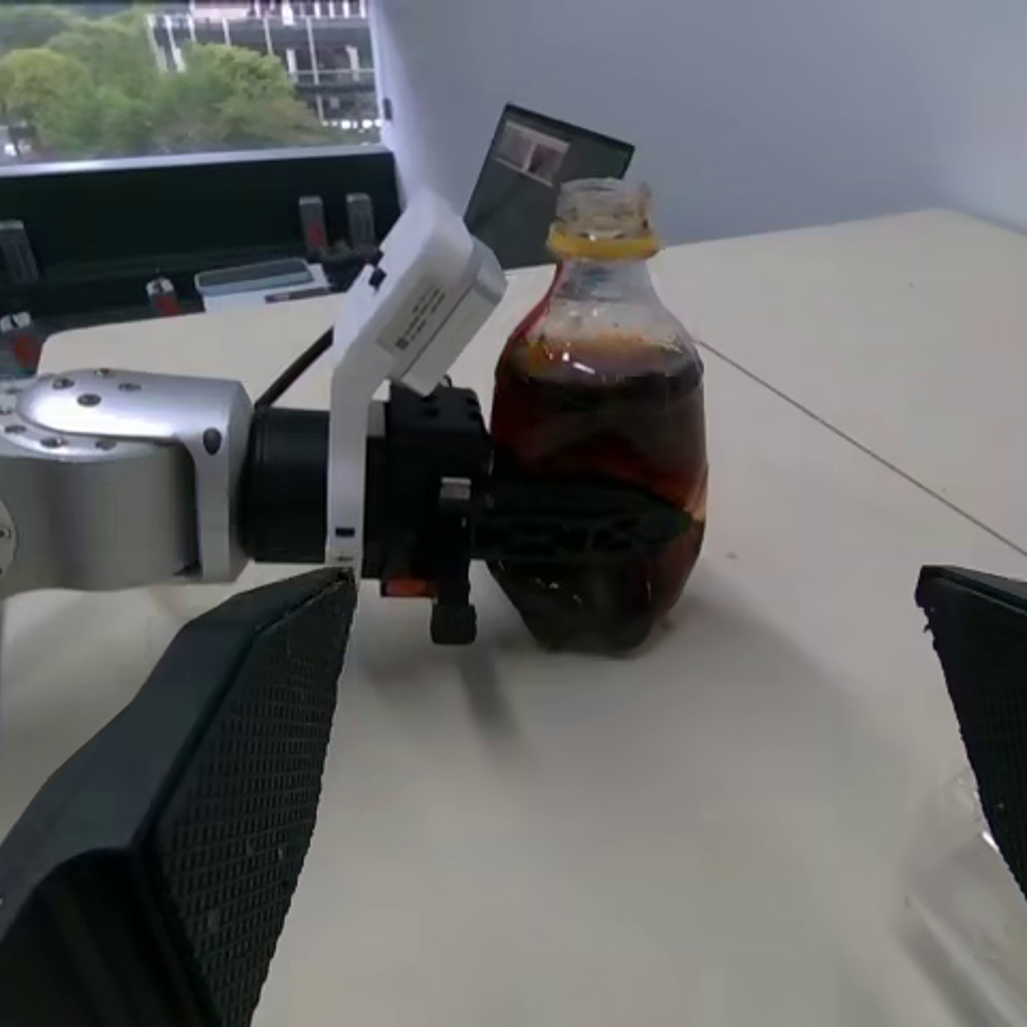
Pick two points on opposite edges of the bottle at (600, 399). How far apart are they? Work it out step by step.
Actual size ≈ 15.4 cm
Opposite edges: (600, 180), (600, 651)
Apparent size = 651 - 180 = 471 px
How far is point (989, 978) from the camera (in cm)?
20.0
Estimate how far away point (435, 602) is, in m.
0.26
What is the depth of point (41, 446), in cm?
21.3
